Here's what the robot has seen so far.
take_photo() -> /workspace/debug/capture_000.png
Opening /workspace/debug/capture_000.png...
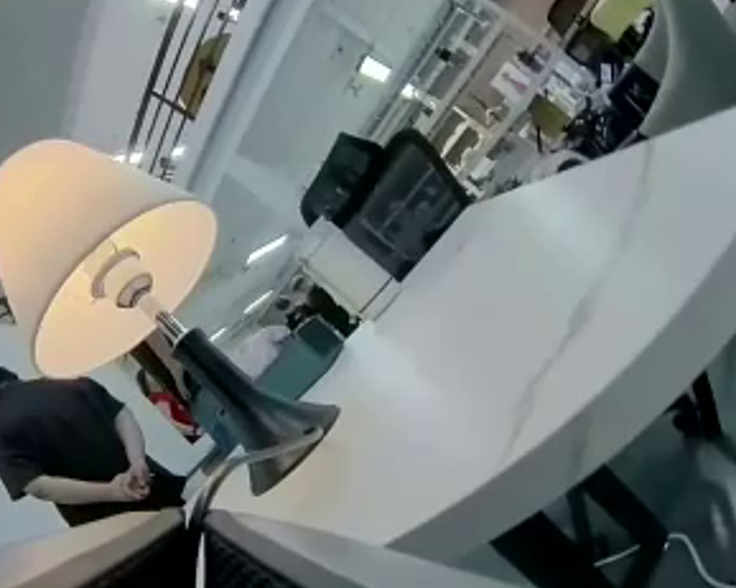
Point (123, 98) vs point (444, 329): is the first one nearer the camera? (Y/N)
N
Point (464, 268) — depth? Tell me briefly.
0.341 m from the camera.
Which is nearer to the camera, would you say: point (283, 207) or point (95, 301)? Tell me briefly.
Should be point (95, 301).
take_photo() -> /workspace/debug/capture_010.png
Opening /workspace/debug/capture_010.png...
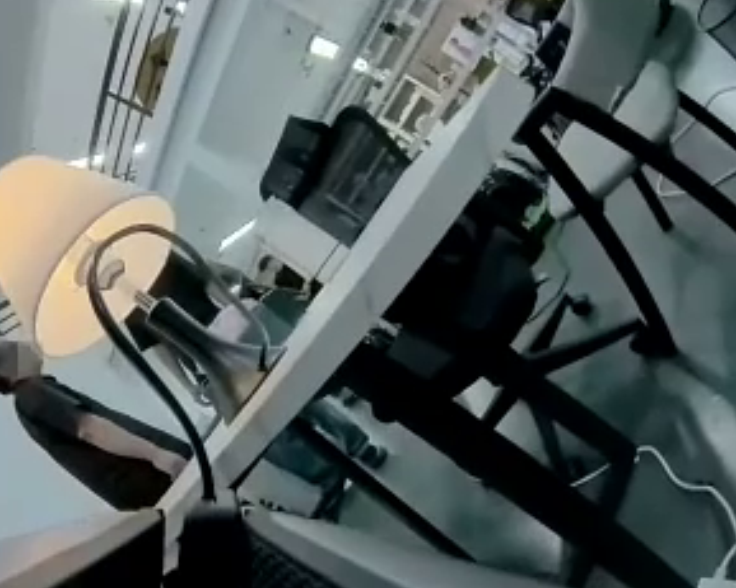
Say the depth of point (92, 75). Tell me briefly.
3.971 m.
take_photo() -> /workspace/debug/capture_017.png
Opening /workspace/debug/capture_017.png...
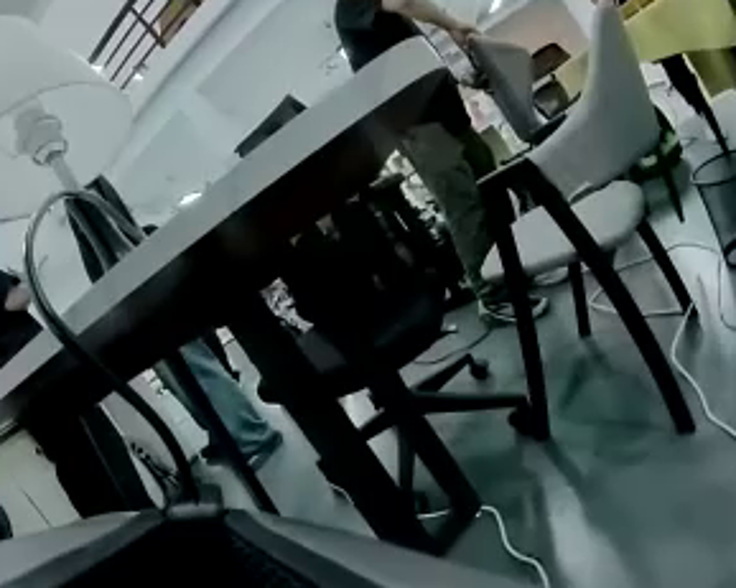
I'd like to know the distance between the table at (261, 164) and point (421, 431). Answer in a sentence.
They're about 0.693 m apart.
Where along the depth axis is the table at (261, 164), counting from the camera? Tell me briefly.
Around 0.146 m.
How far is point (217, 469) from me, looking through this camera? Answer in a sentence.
It's 1.786 m away.
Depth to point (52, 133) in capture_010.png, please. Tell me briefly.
3.895 m or so.
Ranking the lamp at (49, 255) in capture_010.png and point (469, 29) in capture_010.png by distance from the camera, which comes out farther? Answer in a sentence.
It's point (469, 29) in capture_010.png.
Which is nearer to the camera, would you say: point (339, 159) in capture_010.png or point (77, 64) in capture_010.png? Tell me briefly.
Should be point (339, 159) in capture_010.png.
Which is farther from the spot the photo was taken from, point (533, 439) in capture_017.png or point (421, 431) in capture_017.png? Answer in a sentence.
The more distant is point (533, 439) in capture_017.png.
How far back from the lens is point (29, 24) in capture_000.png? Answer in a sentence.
The depth is 2.676 m.
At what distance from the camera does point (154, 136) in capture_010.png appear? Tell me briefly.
About 3.019 m.
